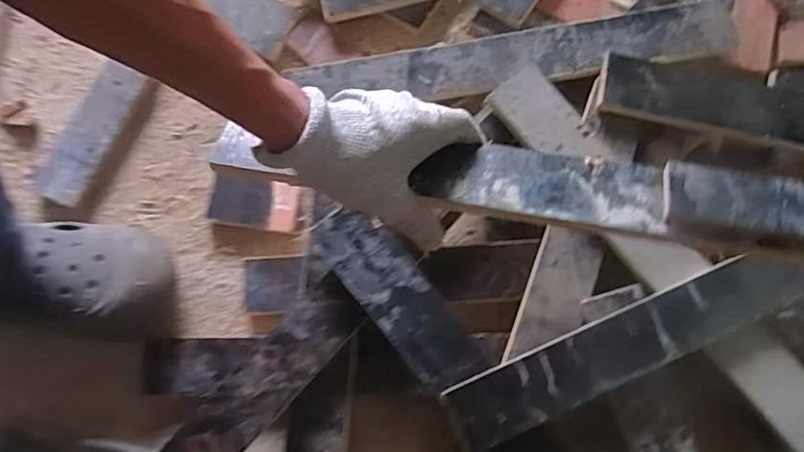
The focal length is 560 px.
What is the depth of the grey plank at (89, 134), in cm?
67.0
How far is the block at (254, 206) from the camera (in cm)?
64.1
